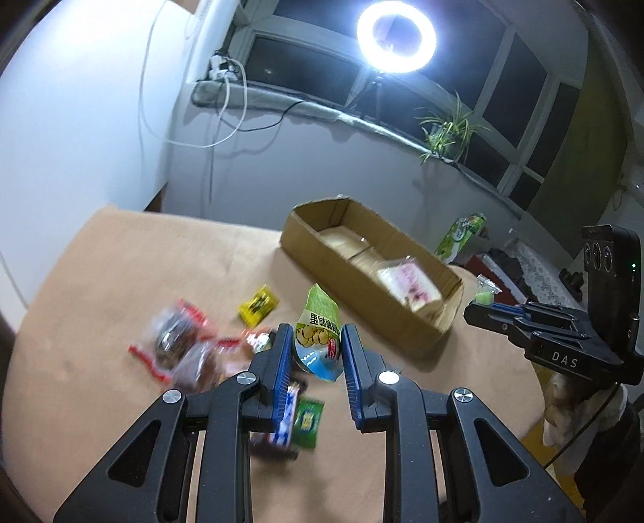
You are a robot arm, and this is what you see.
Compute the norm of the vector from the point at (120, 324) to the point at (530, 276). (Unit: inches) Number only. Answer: 60.2
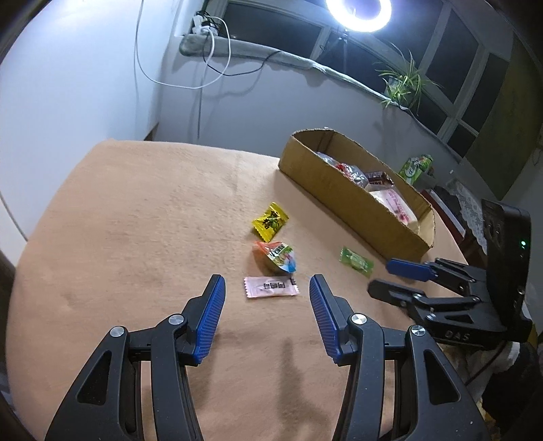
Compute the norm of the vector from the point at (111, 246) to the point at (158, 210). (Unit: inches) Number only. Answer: 2.6
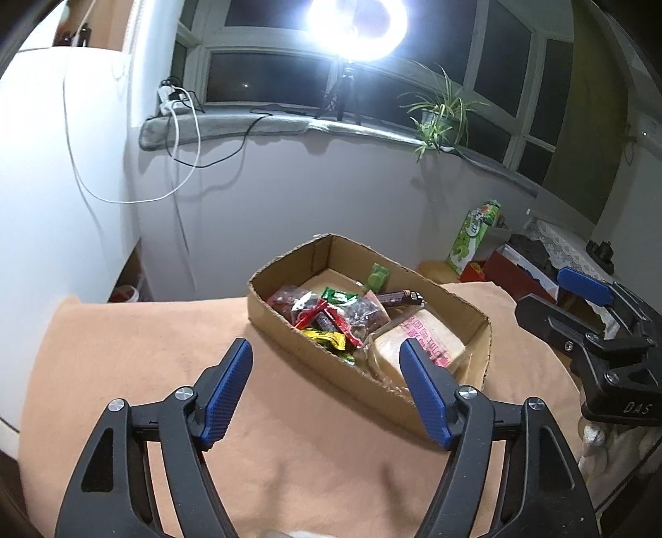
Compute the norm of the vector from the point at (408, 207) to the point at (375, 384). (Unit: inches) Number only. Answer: 27.3
